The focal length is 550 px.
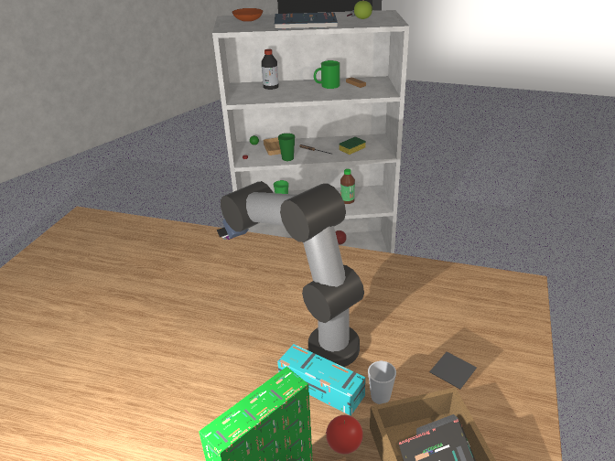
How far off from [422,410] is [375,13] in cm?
148.5

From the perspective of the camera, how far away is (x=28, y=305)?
1620mm

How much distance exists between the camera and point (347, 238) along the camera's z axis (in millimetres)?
2629

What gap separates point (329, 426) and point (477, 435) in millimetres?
308

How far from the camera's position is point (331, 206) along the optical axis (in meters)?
1.213

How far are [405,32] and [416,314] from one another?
1.006 metres

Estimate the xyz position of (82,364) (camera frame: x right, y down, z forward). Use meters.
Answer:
(-0.568, 0.340, 1.425)

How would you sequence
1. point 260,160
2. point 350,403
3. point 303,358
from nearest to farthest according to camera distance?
point 350,403
point 303,358
point 260,160

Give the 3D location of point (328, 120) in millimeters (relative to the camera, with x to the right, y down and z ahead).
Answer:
(89, -468, 2330)

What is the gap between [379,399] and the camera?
1265mm

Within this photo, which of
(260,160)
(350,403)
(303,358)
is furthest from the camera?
(260,160)

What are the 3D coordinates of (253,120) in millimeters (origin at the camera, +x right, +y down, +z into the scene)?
(-226, -461, 2310)

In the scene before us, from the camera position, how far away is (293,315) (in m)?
1.541

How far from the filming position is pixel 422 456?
1075 millimetres

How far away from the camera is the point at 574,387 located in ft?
7.139

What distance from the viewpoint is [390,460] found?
1.081m

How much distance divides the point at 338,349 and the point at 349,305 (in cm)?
14.7

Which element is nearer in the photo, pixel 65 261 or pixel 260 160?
pixel 65 261

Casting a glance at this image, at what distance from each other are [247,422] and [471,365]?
2.217 feet

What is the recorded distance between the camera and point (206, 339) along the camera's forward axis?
4.846ft

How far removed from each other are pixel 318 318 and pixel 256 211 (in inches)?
11.82

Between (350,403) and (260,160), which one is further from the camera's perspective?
(260,160)
